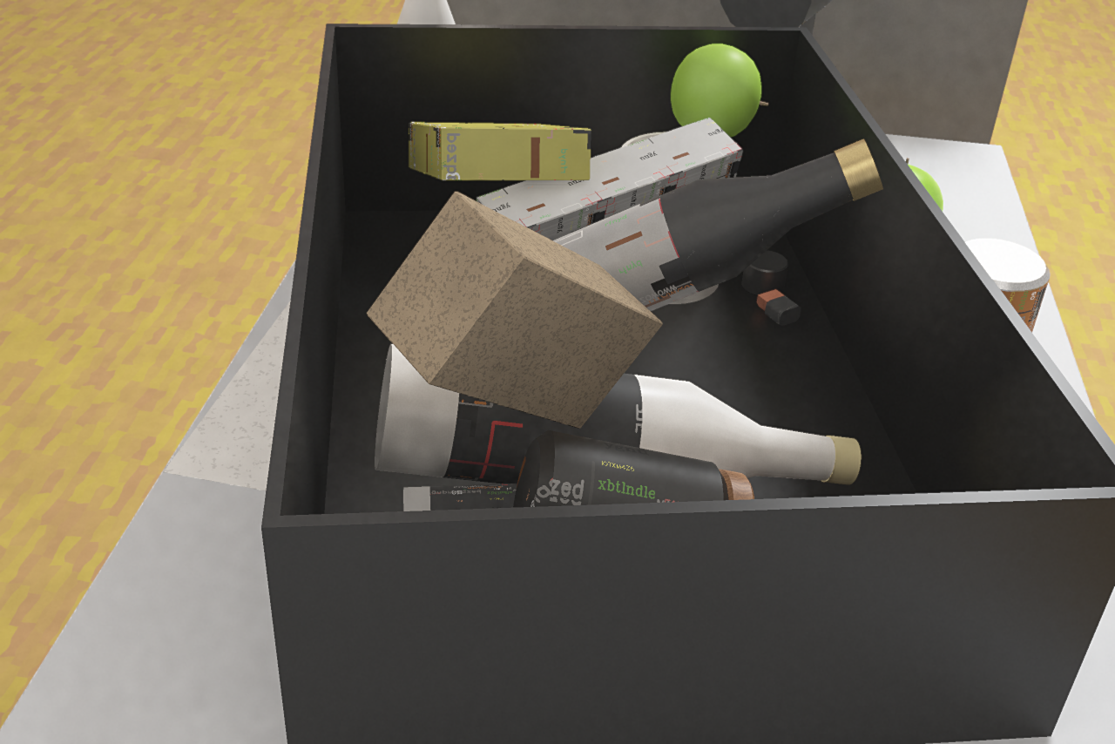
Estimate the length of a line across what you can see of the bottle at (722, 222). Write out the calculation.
True span ≈ 5.6 cm
Edges: (704, 179), (742, 271)
Span in pixels = √((742 − 704)² + (271 − 179)²) = 100 px
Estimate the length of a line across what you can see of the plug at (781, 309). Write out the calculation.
True span ≈ 3.4 cm
Edges: (761, 294), (795, 320)
Span in pixels = √((795 − 761)² + (320 − 294)²) = 43 px
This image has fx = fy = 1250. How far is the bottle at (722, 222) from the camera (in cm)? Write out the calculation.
Distance from the camera = focal length × true span ÷ span in pixels = 1250 × 5.6 ÷ 100 = 70.0 cm
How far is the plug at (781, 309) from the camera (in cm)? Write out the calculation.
Distance from the camera = focal length × true span ÷ span in pixels = 1250 × 3.4 ÷ 43 = 98.8 cm
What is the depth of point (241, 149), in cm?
297.9
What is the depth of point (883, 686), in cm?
63.3
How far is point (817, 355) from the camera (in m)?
0.95
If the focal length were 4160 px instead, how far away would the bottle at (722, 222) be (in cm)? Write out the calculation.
Distance from the camera = focal length × true span ÷ span in pixels = 4160 × 5.6 ÷ 100 = 233.0 cm
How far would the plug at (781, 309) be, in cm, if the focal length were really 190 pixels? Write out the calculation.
Distance from the camera = focal length × true span ÷ span in pixels = 190 × 3.4 ÷ 43 = 15.0 cm
